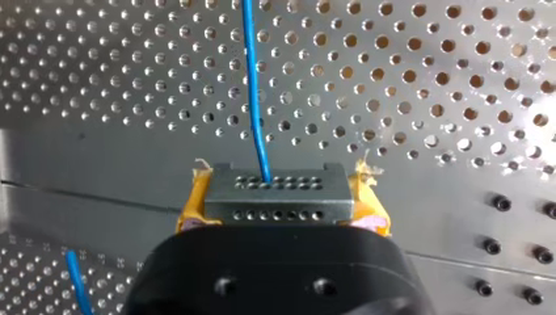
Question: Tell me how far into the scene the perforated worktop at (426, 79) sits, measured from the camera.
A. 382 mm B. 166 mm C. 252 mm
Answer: C.

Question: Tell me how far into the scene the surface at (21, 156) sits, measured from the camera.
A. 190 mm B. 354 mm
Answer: B.

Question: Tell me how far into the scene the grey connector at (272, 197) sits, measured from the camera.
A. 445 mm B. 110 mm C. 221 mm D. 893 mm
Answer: B.

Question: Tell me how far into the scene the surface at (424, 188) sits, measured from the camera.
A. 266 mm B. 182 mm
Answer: A.

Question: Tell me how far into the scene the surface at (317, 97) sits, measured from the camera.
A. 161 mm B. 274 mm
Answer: B.

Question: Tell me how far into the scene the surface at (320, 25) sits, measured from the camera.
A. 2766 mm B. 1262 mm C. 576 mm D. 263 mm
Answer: D.

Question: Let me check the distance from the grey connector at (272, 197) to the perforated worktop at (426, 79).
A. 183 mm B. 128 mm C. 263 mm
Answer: A.

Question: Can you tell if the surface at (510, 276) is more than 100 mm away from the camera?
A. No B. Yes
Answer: B.

